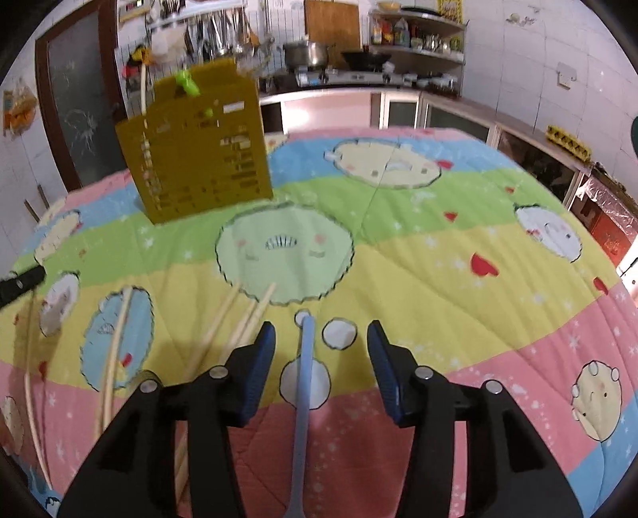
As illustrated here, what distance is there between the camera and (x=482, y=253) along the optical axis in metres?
0.174

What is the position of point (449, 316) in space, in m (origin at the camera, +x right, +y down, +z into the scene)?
(0.086, 0.036, 0.144)

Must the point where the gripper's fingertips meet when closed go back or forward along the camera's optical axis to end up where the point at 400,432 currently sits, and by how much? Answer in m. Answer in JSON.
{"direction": "back", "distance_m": 0.030}

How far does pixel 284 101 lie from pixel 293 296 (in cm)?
106.8

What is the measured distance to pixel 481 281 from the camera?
0.157 metres

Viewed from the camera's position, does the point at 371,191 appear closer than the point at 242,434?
No

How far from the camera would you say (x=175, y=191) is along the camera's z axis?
22.2 centimetres

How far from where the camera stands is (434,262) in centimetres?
17.5

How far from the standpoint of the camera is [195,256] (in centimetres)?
19.3

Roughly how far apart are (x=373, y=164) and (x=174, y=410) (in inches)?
12.24

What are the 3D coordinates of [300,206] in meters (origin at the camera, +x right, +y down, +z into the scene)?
(-0.019, -0.054, 0.236)

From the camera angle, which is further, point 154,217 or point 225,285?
point 154,217

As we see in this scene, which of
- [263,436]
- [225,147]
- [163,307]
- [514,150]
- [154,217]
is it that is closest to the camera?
[263,436]

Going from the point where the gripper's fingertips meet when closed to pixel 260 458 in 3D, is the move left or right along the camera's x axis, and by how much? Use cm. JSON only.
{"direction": "left", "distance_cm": 3.2}

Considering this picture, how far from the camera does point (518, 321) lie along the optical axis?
0.428 ft

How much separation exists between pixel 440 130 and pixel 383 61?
3.866 ft

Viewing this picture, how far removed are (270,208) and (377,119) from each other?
51.61 inches

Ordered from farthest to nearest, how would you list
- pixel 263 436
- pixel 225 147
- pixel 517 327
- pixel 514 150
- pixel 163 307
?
pixel 514 150 → pixel 225 147 → pixel 163 307 → pixel 517 327 → pixel 263 436

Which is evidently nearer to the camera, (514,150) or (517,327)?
(517,327)

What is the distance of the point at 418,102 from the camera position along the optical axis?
1220 mm

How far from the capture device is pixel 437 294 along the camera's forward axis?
156 mm

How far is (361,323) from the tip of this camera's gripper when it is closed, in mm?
31

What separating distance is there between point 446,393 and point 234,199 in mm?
253

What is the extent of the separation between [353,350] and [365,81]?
1410mm

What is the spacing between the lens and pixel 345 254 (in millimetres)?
189

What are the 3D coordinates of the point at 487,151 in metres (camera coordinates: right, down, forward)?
(0.287, -0.189, 0.319)

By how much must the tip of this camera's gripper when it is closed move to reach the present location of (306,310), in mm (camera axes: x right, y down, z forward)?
(-10, -4, 28)
